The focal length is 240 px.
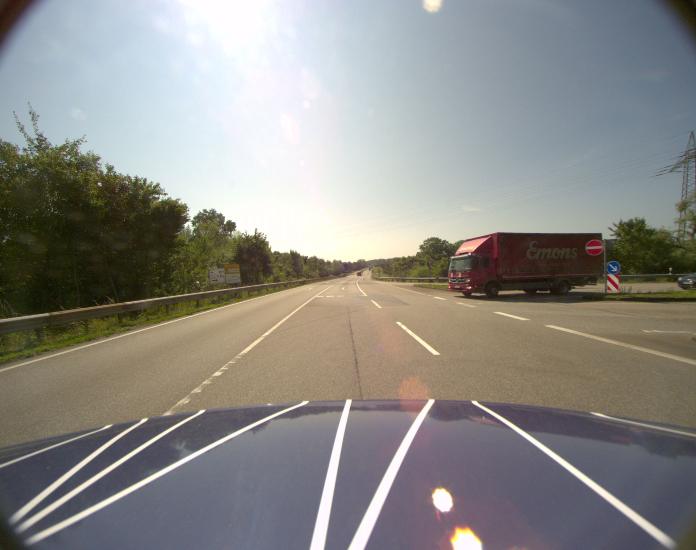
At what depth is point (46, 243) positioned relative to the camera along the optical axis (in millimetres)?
9691

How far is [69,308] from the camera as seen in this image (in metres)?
12.0

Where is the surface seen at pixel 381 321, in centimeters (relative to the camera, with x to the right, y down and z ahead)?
(106, 145, 812)

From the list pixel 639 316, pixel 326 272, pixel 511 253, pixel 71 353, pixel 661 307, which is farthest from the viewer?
pixel 326 272

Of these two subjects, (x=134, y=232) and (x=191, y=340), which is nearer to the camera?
(x=191, y=340)

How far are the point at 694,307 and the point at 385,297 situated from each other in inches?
490

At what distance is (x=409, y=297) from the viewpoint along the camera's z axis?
15.6m

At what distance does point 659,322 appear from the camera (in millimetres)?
7086

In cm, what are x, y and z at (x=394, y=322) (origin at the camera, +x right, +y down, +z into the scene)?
(145, 145, 795)

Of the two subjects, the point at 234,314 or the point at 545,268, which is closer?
the point at 234,314

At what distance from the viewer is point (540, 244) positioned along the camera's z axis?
13.9 meters

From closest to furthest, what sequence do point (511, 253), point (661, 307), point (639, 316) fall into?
point (639, 316), point (661, 307), point (511, 253)

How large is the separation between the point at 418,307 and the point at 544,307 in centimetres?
518

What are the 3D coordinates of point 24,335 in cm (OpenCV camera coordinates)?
(-679, 120, 511)

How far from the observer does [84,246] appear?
11387 mm

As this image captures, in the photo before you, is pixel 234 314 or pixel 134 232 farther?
pixel 134 232

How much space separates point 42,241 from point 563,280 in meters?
26.3

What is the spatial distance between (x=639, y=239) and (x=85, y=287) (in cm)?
5391

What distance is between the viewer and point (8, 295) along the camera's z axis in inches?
394

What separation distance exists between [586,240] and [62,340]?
23113 mm

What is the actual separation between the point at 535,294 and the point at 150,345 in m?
19.1

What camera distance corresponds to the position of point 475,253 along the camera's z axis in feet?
45.6

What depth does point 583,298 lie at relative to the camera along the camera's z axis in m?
12.4
